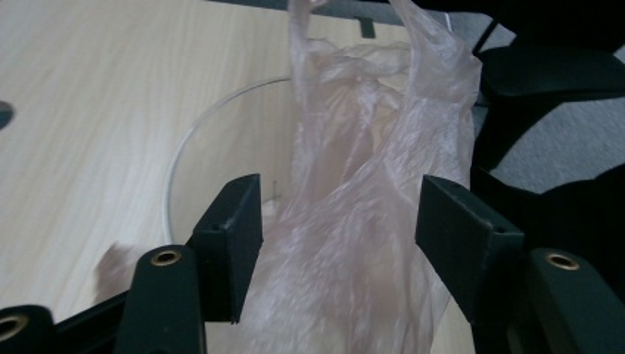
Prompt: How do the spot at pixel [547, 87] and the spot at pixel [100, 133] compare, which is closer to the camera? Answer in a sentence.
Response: Looking at the spot at pixel [547, 87] and the spot at pixel [100, 133], the camera sits closer to the spot at pixel [100, 133].

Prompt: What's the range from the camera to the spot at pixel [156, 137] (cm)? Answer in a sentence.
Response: The estimated depth of the spot at pixel [156, 137] from the camera is 36.1 centimeters.

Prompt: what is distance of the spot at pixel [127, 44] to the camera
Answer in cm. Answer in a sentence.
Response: The spot at pixel [127, 44] is at a depth of 42.3 centimeters.

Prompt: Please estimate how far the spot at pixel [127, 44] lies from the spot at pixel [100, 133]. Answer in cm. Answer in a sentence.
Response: The 3D distance between the spot at pixel [127, 44] and the spot at pixel [100, 133] comes to 14.4 centimeters.

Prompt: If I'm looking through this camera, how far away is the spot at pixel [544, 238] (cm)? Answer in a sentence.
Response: The distance from the camera to the spot at pixel [544, 238] is 38.1 centimeters.

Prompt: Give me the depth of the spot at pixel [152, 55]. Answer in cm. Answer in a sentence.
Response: Measured from the camera, the spot at pixel [152, 55] is 42.0 centimeters away.

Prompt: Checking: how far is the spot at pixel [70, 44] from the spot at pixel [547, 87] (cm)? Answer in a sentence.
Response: Between the spot at pixel [70, 44] and the spot at pixel [547, 87], the distance is 62.5 centimeters.

